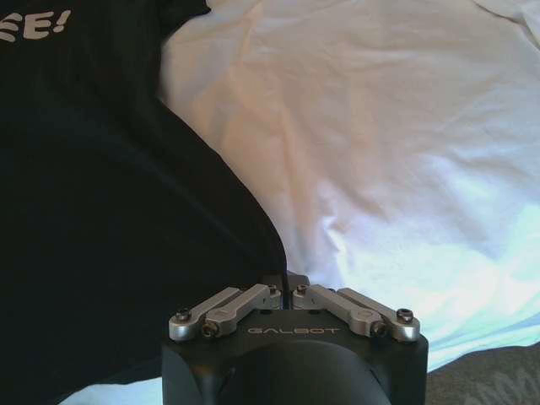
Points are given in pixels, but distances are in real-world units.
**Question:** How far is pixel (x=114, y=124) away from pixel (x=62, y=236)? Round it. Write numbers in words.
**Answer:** eleven centimetres

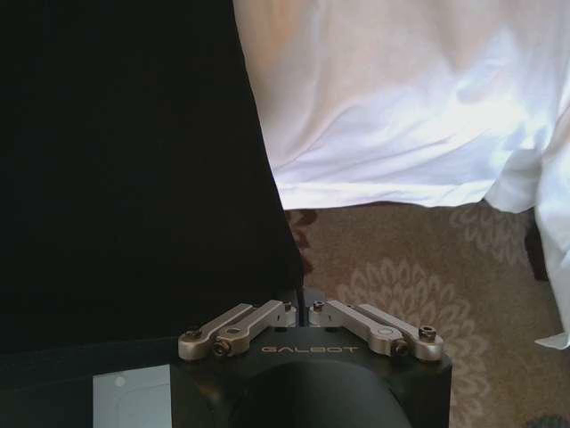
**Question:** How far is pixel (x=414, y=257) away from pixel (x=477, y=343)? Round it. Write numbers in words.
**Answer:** twenty-nine centimetres

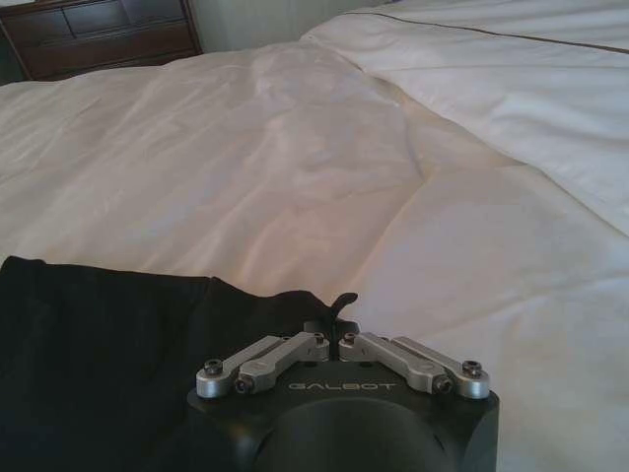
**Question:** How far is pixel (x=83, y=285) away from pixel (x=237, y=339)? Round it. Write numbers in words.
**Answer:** sixteen centimetres

